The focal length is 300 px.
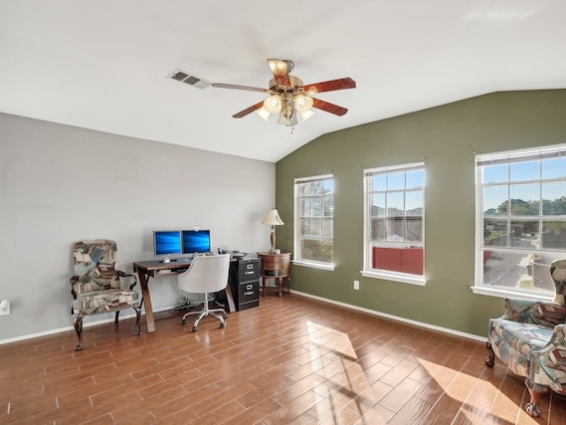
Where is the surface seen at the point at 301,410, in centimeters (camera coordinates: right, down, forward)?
(14, 141, 211)

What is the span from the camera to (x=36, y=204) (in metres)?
3.44

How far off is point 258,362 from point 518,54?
3494mm

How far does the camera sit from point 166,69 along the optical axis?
2849 mm

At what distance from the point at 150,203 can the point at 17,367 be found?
220cm

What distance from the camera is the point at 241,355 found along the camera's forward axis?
295 centimetres

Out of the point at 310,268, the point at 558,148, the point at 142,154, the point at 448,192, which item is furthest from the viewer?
the point at 310,268

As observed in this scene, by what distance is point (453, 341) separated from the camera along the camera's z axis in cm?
320

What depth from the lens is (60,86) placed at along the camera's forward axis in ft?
9.77

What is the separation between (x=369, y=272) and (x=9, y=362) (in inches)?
160

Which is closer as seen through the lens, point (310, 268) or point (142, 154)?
point (142, 154)

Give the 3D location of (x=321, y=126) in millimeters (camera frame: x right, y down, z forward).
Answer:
(610, -1331, 4605)

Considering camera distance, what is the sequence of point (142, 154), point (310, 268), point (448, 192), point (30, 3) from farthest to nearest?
point (310, 268)
point (142, 154)
point (448, 192)
point (30, 3)

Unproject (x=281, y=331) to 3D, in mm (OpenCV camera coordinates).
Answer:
(-19, 1431, 3559)

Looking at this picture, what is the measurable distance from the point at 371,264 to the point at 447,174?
1.59m

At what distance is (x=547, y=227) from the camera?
2.84 meters

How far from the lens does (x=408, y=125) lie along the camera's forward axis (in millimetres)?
3820

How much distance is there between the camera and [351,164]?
447 centimetres

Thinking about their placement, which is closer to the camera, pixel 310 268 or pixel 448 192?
pixel 448 192

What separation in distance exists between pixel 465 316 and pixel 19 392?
421 centimetres

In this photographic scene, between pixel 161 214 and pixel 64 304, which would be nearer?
pixel 64 304

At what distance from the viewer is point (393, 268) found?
406 cm

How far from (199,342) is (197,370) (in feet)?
2.03
